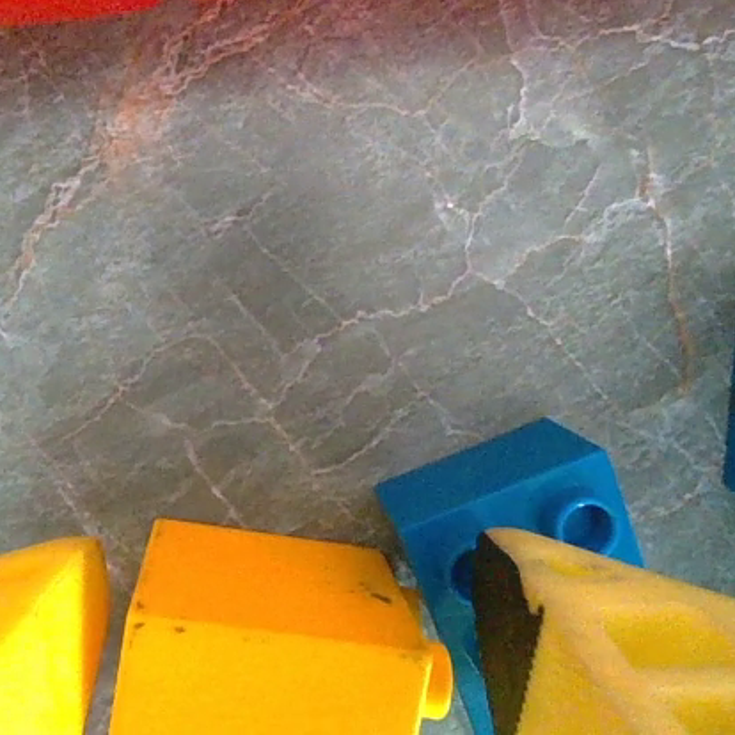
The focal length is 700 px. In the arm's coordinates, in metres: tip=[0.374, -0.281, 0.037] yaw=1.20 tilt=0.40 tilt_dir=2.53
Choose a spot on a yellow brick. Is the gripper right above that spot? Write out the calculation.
Yellow brick: at (263, 645)
Going straight down, the gripper lands at: (280, 569)
Error right in the picture ~ -0.003 m
Error up in the picture ~ -0.006 m
Picture right, in the arm's axes = (cos(yaw), sin(yaw)) = (cos(1.20), sin(1.20)) = (0.362, 0.932)
Picture up, in the arm's axes = (-sin(yaw), cos(yaw)) = (-0.932, 0.362)
Move = error right * picture right + error up * picture up = -0.003 * (0.362, 0.932) + (-0.006) * (-0.932, 0.362) = (0.005, -0.005) m
New position = tip + move = (0.374, -0.281) + (0.005, -0.005) = (0.379, -0.286) m
Length of the move = sqrt(0.005**2 + (-0.005)**2) = 0.007 m
Lined up (within 0.02 m)? 0.007 < 0.02, so yes
